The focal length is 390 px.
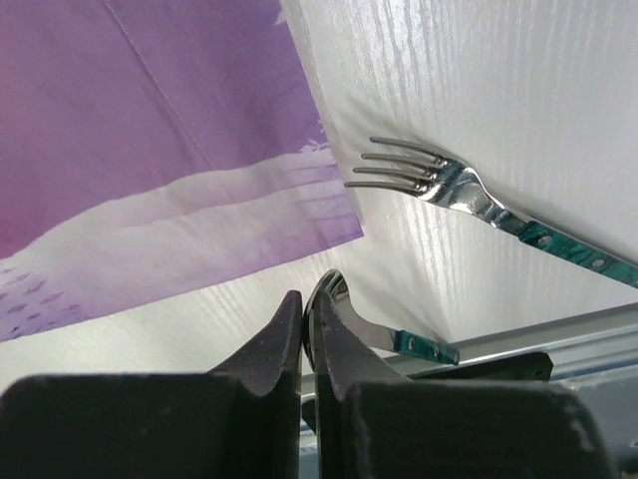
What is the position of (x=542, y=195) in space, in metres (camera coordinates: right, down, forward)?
(0.105, -0.022, 0.182)

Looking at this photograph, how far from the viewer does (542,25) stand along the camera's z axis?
128mm

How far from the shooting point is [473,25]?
4.96 inches

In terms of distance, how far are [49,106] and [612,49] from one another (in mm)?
195

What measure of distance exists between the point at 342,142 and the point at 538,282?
160 mm

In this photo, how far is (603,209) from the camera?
193 mm

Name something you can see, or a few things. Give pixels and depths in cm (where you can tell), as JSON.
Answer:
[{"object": "steel spoon", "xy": [334, 293]}, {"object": "matching fork", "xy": [469, 191], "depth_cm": 17.3}]

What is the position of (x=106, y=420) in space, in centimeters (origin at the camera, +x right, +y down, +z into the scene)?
(-1.7, 1.4, 3.1)

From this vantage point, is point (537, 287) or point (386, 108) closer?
point (386, 108)

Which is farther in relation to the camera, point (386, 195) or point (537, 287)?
point (537, 287)

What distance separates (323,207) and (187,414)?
14.2cm

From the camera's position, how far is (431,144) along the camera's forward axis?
6.16 inches

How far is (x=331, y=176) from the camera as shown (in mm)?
160

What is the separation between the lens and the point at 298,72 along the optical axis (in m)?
0.129

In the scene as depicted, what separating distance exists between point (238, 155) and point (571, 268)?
0.656 feet

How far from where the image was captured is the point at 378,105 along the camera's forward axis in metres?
0.142

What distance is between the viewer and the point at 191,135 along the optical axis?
0.462 feet
